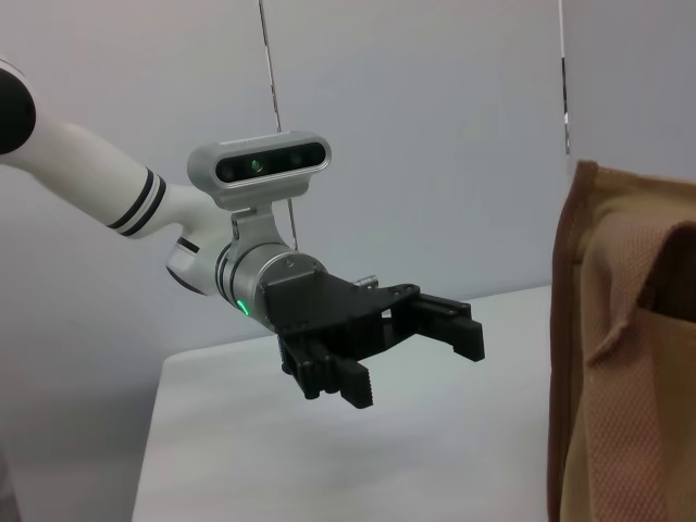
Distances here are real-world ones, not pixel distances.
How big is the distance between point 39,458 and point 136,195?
474 mm

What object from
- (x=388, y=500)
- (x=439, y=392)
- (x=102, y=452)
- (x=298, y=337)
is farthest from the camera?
(x=102, y=452)

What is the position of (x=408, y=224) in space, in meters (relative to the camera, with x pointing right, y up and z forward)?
(0.073, 0.052, 0.905)

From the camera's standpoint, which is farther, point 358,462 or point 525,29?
point 525,29

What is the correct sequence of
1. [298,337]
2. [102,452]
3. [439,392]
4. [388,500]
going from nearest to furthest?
[298,337]
[388,500]
[439,392]
[102,452]

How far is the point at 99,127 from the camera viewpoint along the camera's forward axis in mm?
791

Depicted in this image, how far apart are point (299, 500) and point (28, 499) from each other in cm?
50.5

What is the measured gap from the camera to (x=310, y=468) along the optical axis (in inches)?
23.05

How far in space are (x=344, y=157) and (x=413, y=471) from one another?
44.0cm

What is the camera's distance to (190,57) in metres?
0.795

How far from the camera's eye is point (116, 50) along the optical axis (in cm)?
77.6

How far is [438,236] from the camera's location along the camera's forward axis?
0.919 meters

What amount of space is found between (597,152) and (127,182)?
63.5 centimetres

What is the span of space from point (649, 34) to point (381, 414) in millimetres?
555

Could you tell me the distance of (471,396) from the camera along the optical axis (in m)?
0.682

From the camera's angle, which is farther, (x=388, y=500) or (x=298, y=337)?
(x=388, y=500)

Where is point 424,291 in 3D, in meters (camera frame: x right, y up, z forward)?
(0.099, -0.042, 0.933)

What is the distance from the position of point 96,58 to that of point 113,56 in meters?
0.020

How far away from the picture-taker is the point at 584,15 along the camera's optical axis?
0.859 meters

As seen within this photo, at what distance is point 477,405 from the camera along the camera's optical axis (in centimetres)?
66.3

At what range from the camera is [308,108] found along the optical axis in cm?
83.9

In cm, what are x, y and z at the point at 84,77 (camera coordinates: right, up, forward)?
(-31.6, 21.6, 77.6)
